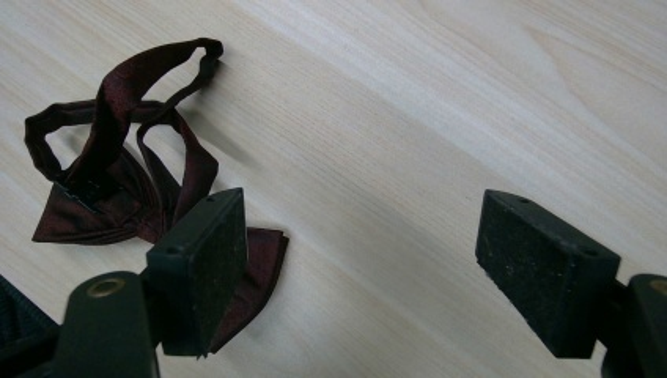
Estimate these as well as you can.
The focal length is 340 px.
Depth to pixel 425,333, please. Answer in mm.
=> 159
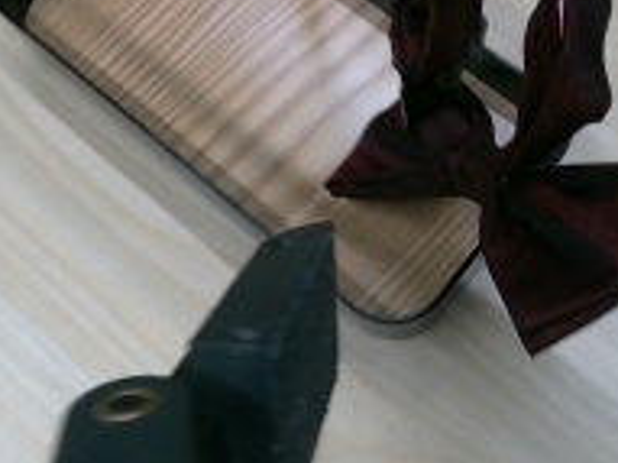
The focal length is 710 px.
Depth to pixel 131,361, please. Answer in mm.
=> 247
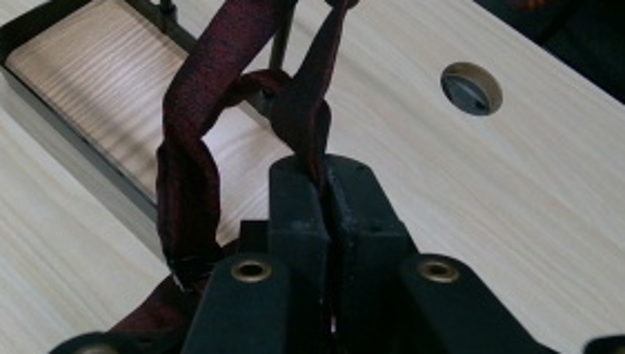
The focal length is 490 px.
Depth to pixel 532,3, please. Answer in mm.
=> 1181
